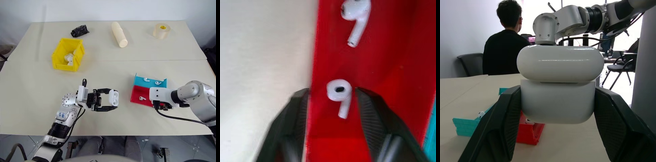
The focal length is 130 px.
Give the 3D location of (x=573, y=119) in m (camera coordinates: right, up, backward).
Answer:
(0.017, -0.025, -0.087)

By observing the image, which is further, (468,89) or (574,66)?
(468,89)

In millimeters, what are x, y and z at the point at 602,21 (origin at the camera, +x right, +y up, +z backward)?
(135, 149, -324)

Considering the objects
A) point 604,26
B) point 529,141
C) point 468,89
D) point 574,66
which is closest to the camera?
point 574,66

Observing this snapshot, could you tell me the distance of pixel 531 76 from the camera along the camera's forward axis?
0.269ft

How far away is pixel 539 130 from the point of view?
0.864 feet

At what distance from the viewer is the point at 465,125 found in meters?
0.263

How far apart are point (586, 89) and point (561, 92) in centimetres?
1.6

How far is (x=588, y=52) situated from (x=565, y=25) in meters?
0.245

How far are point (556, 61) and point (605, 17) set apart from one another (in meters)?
0.318

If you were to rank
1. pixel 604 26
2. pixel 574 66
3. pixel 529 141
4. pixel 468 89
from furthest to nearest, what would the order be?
pixel 468 89
pixel 604 26
pixel 529 141
pixel 574 66

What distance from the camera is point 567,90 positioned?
84mm

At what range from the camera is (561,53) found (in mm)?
80

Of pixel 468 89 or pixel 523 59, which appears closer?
pixel 523 59

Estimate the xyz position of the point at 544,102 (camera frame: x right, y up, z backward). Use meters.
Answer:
(-0.002, -0.013, -0.086)

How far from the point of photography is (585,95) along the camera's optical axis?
0.084 meters

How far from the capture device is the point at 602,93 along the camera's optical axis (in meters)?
0.082

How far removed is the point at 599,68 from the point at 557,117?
0.133ft

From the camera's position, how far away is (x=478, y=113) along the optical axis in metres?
0.335

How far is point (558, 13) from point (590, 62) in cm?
26.7

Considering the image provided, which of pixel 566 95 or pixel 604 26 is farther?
pixel 604 26

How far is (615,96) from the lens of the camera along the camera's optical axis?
0.076m

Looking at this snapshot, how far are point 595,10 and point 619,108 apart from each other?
325 millimetres
